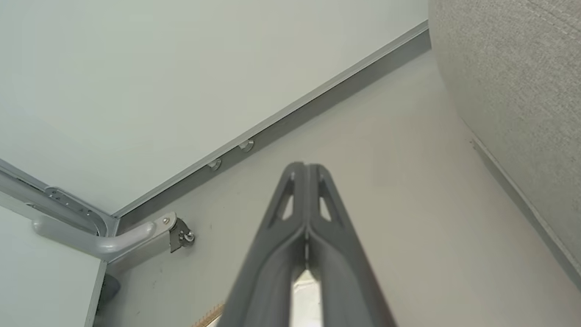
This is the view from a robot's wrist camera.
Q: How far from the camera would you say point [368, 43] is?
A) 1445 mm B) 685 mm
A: B
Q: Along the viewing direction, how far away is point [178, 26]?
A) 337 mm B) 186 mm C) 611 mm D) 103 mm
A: C
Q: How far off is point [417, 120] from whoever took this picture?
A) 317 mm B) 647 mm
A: B
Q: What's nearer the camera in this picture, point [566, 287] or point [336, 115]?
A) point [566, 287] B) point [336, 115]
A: A
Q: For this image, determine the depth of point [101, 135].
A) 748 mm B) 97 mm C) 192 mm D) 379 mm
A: A
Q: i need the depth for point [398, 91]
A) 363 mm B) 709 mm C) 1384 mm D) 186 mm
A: B
